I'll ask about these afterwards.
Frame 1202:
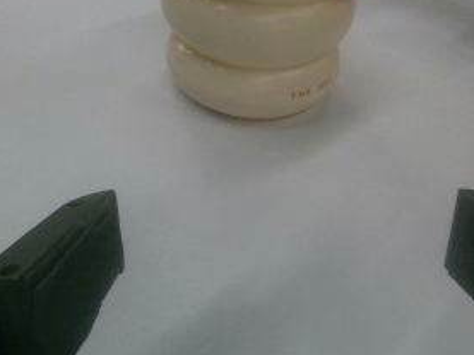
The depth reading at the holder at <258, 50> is 17.3 centimeters.
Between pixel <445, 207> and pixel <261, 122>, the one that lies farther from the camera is pixel <261, 122>.
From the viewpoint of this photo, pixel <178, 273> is 14.6 centimeters away.
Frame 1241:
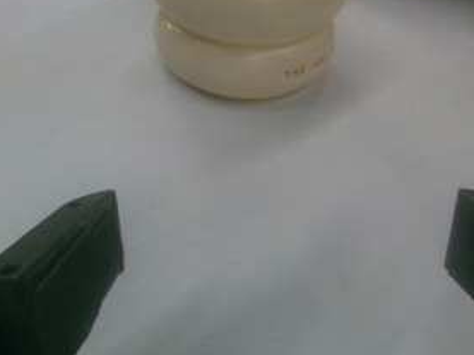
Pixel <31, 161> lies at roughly 17.0 centimeters from the camera.
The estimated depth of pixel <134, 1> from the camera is 27.2 centimeters.
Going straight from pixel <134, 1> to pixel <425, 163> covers 22.6 centimeters.
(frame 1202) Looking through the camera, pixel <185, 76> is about 20.2 centimeters away.
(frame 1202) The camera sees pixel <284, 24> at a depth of 16.6 centimeters.
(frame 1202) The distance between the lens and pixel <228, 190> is 17.6 centimeters.
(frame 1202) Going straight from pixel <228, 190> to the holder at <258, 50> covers 6.7 centimeters.
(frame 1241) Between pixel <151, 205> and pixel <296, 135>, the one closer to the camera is pixel <151, 205>.
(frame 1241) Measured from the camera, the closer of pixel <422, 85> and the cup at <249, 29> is the cup at <249, 29>.
